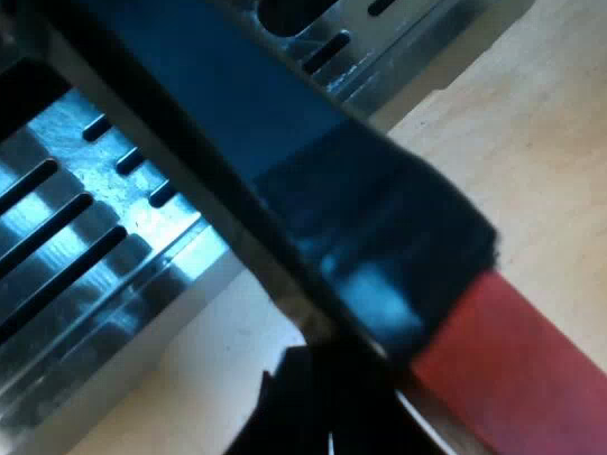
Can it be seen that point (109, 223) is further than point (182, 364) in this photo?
No

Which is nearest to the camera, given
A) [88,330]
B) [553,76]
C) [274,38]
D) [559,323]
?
[88,330]

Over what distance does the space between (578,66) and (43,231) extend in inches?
10.70

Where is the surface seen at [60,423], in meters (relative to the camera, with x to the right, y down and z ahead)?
(-0.080, 0.064, 0.225)

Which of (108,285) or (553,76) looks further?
(553,76)

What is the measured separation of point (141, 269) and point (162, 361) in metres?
0.059

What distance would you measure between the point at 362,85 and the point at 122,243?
0.107 metres

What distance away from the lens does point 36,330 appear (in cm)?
21.7

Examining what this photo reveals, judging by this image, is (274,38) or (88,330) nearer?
(88,330)

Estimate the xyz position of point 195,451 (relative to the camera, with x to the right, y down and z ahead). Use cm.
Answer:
(-4.2, 8.7, 26.5)

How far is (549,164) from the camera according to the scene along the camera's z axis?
331 mm

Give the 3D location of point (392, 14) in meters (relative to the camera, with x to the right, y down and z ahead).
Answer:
(0.035, -0.084, 0.271)

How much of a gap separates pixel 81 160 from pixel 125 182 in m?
0.016

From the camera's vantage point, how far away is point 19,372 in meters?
0.213

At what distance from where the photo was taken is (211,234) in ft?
0.781

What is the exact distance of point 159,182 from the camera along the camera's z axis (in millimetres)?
238

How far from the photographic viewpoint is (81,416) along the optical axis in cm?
23.9

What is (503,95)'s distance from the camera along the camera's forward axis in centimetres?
33.8

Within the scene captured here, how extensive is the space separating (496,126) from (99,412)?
0.221 metres

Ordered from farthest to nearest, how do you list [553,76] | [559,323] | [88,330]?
[553,76], [559,323], [88,330]

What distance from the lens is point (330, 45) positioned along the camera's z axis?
261mm

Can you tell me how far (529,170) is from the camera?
32.8 centimetres

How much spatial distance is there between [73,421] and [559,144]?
252mm
